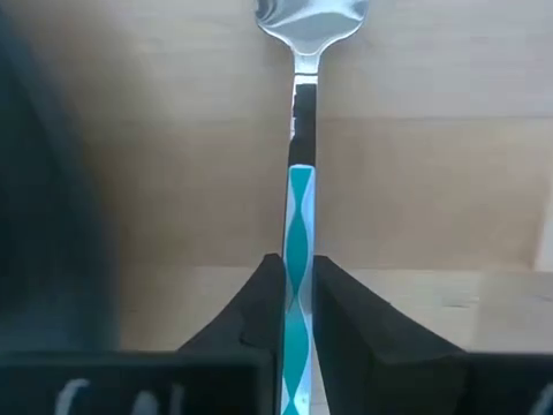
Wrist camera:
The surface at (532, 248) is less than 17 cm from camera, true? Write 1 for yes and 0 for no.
1

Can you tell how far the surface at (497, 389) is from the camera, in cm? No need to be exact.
4 cm, roughly.

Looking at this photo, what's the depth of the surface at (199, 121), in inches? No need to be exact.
The camera is 4 in from the surface at (199, 121).

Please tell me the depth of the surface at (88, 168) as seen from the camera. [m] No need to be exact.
It's about 0.12 m away.

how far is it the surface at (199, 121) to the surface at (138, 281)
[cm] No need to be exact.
I get 6 cm.

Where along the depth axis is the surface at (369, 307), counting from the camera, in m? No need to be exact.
0.07 m, roughly.

